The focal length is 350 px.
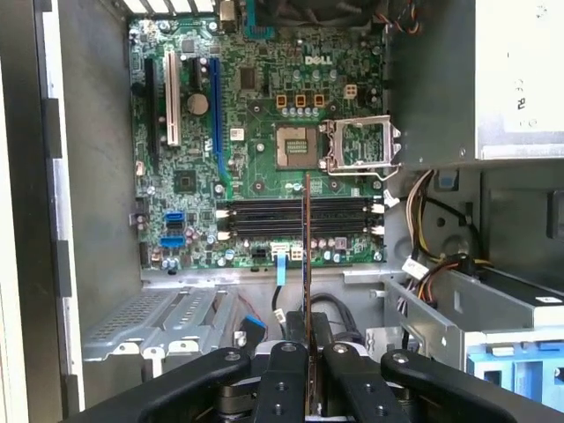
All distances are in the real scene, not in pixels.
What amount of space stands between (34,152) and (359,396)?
0.647 ft

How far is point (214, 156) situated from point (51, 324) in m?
0.202

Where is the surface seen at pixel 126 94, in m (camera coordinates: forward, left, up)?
(0.332, 0.150, 0.116)

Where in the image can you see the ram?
(306, 256)

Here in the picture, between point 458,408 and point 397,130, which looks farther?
point 397,130

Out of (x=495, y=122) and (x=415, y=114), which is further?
(x=415, y=114)

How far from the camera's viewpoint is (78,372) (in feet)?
0.648

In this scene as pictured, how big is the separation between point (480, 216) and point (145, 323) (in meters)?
0.342

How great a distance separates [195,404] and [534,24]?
0.855 ft

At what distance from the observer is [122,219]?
0.317m

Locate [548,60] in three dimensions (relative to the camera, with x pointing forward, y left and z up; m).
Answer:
(0.204, -0.158, 0.092)

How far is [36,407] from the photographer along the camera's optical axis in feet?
0.622

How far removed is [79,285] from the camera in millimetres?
243

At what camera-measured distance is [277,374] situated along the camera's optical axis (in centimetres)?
9.4

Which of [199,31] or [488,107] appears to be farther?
[199,31]

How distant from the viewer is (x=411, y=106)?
0.983 feet

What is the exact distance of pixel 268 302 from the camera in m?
0.370

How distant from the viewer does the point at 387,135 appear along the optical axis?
32.4 centimetres
